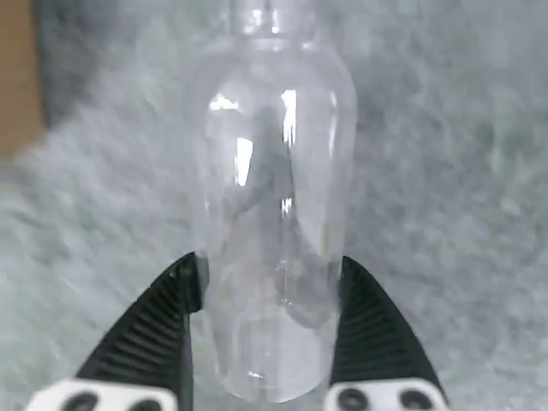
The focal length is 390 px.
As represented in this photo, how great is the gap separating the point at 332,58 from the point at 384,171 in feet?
0.122

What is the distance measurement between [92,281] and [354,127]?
0.110m

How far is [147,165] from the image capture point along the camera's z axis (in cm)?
12.4

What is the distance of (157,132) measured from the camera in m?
0.119

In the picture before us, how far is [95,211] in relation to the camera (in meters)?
0.133

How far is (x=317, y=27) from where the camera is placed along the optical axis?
103mm

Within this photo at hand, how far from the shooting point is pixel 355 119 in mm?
112

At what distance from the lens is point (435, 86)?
10.8 centimetres

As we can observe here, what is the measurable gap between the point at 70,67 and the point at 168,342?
0.084 meters

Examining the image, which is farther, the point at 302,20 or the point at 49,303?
the point at 49,303

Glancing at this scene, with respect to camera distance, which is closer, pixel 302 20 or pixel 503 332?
pixel 302 20

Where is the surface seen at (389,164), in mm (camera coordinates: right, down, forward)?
(33, -13, 119)

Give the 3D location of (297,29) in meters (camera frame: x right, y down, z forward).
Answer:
(0.004, -0.046, 0.100)

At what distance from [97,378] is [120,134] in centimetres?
7.1

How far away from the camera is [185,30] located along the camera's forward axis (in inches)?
4.19

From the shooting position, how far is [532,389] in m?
0.159

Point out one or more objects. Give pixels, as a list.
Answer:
- clear bottle (275, 170)
